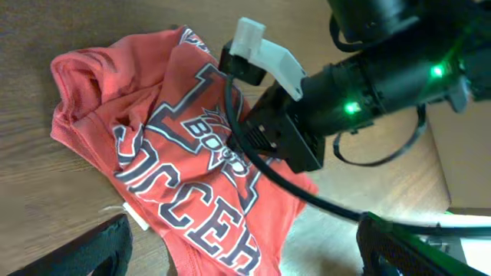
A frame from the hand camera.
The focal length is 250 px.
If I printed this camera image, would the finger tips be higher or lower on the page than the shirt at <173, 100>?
Lower.
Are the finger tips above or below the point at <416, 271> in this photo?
Above.
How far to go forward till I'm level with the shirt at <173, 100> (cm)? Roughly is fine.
16cm.
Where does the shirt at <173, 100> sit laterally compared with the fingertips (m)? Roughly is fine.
Left by 0.07m.
